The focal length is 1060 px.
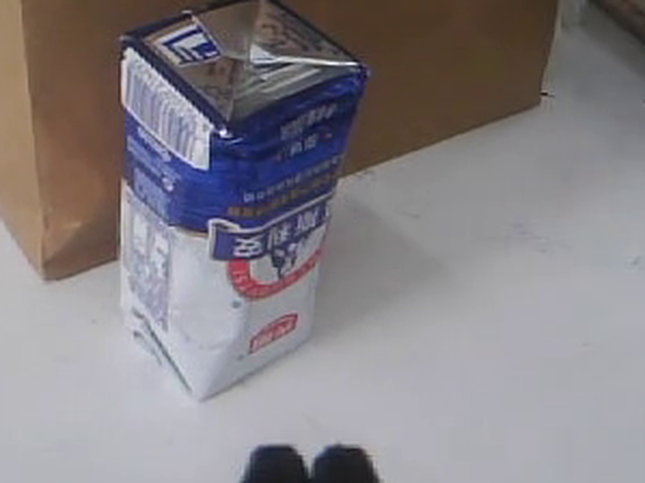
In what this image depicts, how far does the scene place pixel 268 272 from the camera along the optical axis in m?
0.273

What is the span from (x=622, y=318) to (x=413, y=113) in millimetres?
98

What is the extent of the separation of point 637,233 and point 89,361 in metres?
0.193

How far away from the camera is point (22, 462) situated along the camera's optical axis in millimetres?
280

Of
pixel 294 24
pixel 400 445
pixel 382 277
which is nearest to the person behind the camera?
pixel 294 24

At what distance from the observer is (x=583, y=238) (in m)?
0.371

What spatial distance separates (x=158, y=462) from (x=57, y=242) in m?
0.074

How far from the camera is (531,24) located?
368 millimetres

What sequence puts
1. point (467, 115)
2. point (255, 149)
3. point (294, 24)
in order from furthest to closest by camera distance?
point (467, 115), point (294, 24), point (255, 149)

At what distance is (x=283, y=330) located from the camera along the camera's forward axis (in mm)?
301

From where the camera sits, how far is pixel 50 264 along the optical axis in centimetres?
31.8

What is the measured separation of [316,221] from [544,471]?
0.095 metres

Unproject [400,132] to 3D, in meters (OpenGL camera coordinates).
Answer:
(0.027, 0.038, -0.374)

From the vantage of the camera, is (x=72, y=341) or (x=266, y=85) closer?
(x=266, y=85)

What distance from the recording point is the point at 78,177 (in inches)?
11.81

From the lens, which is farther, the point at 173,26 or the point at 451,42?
the point at 451,42

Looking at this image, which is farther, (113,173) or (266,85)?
(113,173)

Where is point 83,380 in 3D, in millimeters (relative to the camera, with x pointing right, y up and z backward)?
(-69, -40, -303)

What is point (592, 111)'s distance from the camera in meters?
0.431

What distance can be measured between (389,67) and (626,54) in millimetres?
169

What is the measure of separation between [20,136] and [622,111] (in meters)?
0.248

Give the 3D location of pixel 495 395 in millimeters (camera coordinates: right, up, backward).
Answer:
(50, -45, -312)

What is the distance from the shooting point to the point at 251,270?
268 mm
